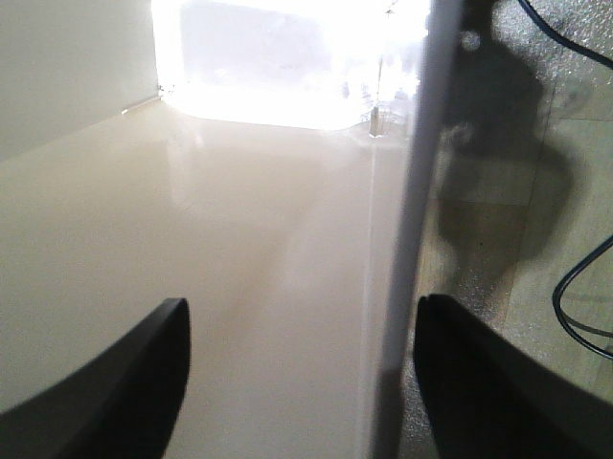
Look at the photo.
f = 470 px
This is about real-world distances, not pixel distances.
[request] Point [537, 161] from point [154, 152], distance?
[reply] The straight-line distance between point [537, 161] and point [154, 152] is 48.1 cm.
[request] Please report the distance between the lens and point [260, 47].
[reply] In camera coordinates, point [260, 47] has a depth of 52.9 cm.
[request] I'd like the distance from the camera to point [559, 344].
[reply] Point [559, 344] is at a depth of 70.9 cm.
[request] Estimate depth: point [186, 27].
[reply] Point [186, 27] is at a depth of 52.9 cm.
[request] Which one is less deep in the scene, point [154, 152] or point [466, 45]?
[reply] Between point [466, 45] and point [154, 152], the nearer to the camera turns out to be point [154, 152].
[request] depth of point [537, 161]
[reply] From the viewpoint of this photo, point [537, 161] is 62.5 cm away.
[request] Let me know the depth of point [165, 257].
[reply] From the lens, point [165, 257] is about 27.4 cm away.
